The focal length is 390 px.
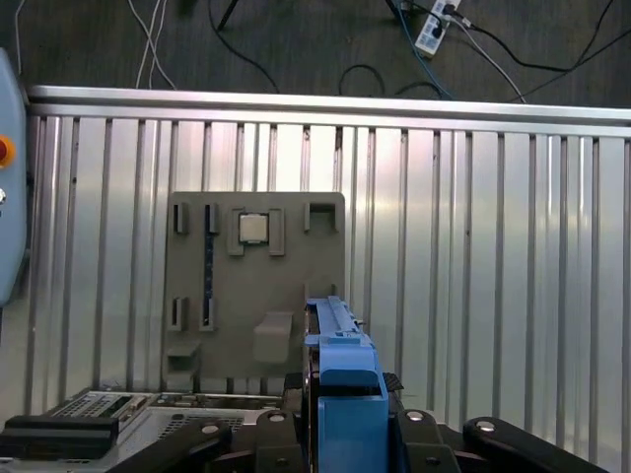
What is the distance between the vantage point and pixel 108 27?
4.349ft

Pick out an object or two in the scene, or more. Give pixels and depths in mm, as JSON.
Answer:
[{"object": "small square chip", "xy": [254, 228], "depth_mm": 452}, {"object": "grey fixture tray", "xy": [258, 286], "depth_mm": 458}, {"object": "disk", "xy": [341, 389], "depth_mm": 123}]

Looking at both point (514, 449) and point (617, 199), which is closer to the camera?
point (514, 449)

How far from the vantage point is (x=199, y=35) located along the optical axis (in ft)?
4.350

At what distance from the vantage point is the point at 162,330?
0.464m

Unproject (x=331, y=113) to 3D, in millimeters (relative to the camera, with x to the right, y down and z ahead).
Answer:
(23, -157, 482)

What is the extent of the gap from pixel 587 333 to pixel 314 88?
1.113 metres

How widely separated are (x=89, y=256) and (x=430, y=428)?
470 millimetres

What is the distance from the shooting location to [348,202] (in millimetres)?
475

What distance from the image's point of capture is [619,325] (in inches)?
18.62

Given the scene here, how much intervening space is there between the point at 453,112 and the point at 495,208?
0.128m

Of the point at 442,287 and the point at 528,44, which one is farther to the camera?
the point at 528,44

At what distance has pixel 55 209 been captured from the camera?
0.468 metres

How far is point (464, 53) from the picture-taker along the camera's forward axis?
1340mm

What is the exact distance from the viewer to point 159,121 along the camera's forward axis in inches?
18.73

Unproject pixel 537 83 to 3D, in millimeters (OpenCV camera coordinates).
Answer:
(782, -549, 1347)

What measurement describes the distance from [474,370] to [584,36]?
57.27 inches

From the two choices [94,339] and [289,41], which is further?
[289,41]
